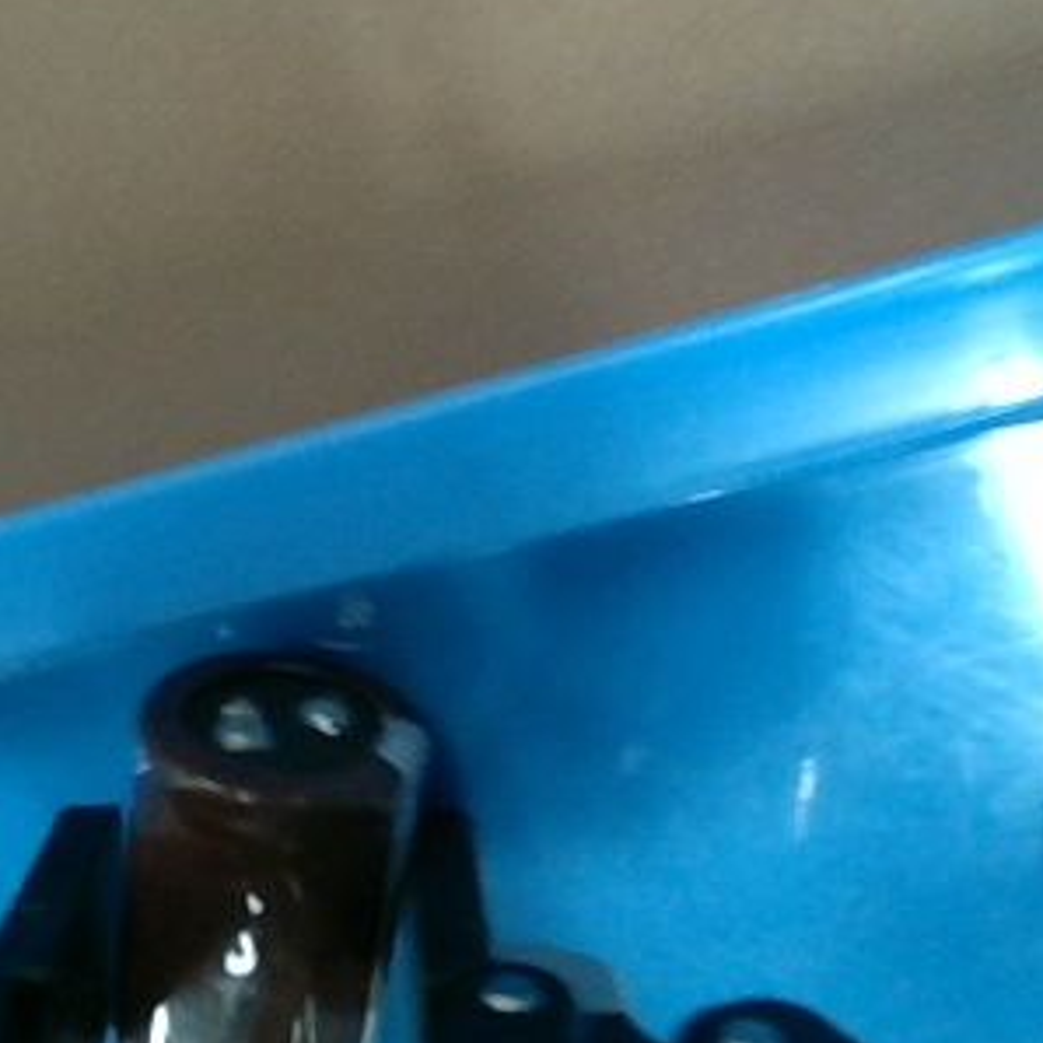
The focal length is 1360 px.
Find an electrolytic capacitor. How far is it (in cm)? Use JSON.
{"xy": [281, 764], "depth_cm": 13.4}
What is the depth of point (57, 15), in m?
0.14
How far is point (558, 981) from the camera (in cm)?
11.9
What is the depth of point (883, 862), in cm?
14.6
